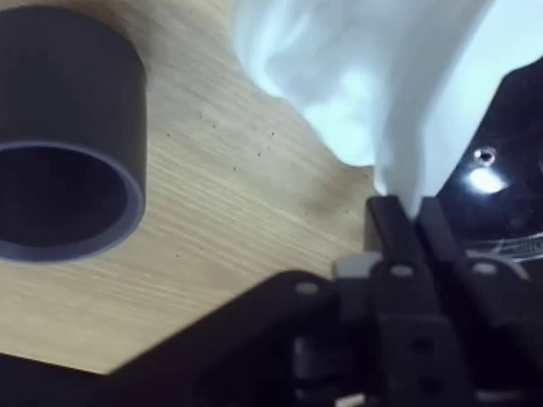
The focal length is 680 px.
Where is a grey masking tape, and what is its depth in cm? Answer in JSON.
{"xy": [46, 75], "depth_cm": 28.1}
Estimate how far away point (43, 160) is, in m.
0.325
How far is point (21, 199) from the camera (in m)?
0.313
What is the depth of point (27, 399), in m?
2.285
